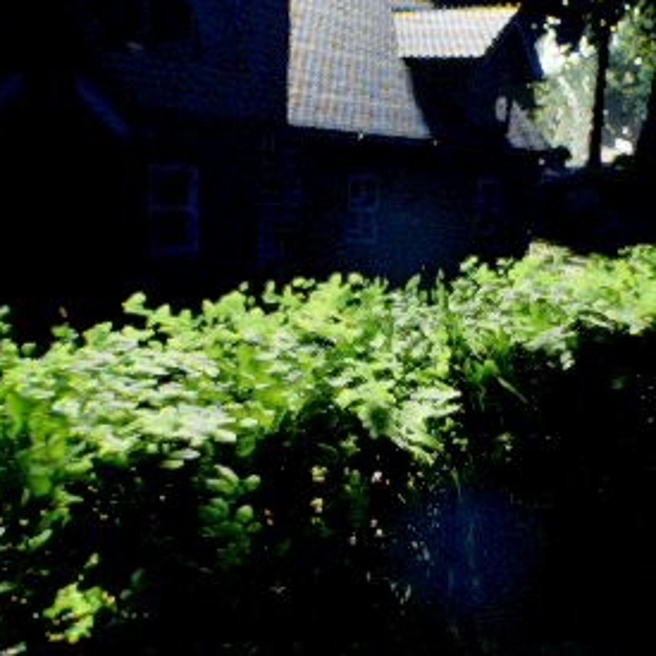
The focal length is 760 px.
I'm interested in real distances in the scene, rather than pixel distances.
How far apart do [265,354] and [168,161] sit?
10269 millimetres

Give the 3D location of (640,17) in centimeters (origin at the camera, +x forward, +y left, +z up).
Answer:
(5457, -2310, 2256)

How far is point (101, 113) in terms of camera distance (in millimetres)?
12566

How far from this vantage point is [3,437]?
112 inches

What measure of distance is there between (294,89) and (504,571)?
13.2 m

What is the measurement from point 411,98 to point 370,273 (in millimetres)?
4748

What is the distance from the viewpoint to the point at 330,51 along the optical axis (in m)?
19.0

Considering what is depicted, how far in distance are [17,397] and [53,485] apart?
340mm

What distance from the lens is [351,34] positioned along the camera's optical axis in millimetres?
20324

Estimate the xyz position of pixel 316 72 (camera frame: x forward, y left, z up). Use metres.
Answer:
(17.81, 0.11, 5.72)

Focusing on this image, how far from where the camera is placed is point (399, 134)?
59.1 feet

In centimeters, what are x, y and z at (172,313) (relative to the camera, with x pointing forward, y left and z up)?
(1432, 267, 22)

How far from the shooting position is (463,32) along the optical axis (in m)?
20.4

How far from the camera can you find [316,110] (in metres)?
16.6

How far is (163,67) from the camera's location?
13913mm

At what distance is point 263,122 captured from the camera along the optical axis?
15584 millimetres
